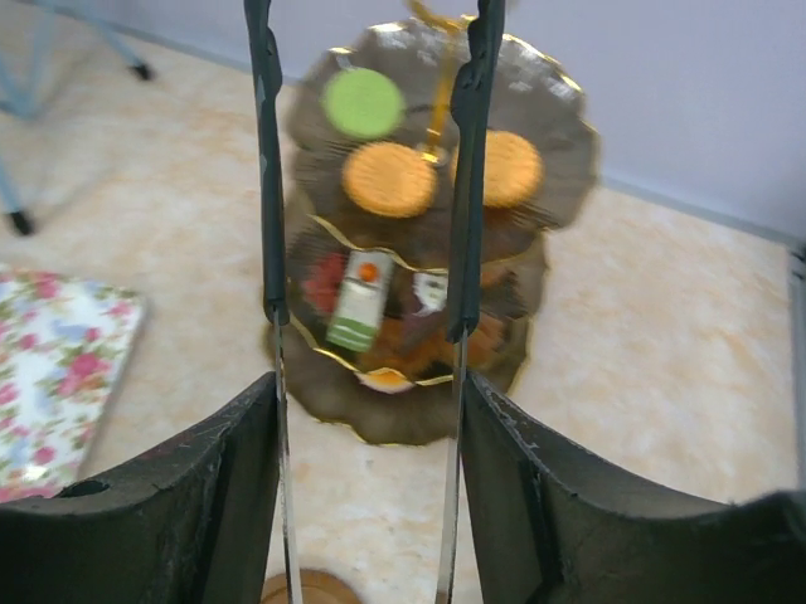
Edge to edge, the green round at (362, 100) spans 4.8 cm.
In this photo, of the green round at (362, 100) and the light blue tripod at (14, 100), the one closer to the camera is the green round.
